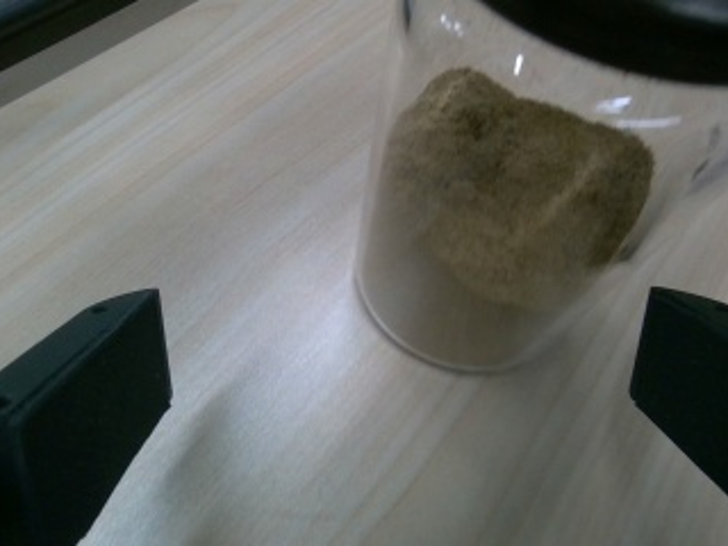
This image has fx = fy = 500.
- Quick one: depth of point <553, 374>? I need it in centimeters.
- 13.6 cm
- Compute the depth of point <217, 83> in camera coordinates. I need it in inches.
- 7.2 in
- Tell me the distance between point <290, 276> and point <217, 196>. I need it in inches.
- 1.5 in
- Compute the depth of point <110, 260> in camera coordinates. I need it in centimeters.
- 14.0 cm
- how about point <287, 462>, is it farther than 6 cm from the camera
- yes
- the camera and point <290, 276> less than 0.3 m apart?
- yes
